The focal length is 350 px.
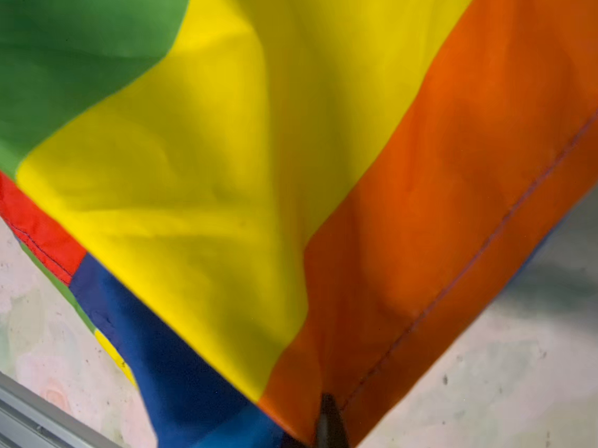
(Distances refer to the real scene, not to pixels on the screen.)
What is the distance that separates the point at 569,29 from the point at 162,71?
0.120 m

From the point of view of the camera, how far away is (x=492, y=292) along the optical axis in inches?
4.96

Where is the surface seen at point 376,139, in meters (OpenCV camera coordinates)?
(0.026, -0.027, 0.117)

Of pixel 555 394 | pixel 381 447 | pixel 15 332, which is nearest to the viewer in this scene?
pixel 555 394

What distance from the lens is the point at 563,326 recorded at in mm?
128

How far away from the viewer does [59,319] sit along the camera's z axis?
0.778 feet

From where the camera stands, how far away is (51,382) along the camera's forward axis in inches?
10.02

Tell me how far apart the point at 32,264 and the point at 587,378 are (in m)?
0.300

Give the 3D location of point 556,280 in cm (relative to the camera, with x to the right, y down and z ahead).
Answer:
(9.2, 1.9, 12.6)

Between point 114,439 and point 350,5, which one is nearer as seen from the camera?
point 350,5

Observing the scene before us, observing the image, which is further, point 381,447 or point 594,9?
point 381,447

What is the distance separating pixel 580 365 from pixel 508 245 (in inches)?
1.99

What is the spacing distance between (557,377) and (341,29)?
14.0 centimetres

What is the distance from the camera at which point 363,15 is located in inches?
4.18

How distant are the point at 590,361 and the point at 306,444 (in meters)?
0.115

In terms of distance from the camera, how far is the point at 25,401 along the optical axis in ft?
0.895

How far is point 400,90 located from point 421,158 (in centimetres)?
2.3

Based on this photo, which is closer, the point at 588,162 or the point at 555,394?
the point at 588,162

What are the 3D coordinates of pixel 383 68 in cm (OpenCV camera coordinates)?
(2.7, -4.6, 11.0)

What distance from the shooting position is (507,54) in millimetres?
106

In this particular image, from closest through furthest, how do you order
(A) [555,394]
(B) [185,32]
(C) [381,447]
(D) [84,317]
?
(B) [185,32] < (A) [555,394] < (C) [381,447] < (D) [84,317]

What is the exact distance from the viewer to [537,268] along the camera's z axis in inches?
5.01

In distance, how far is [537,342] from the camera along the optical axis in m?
0.133
